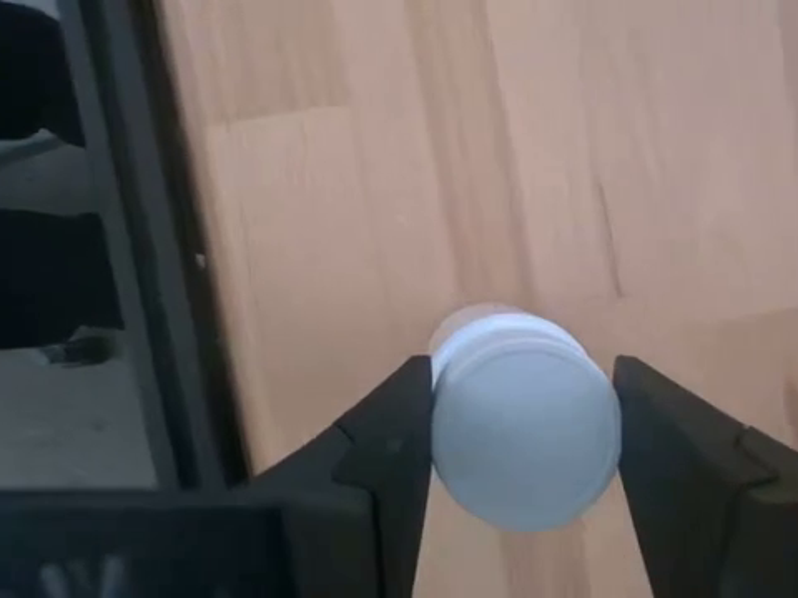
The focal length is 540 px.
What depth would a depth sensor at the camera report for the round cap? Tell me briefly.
9.3 cm or so.

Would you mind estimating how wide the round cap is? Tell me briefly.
About 3.1 cm across.

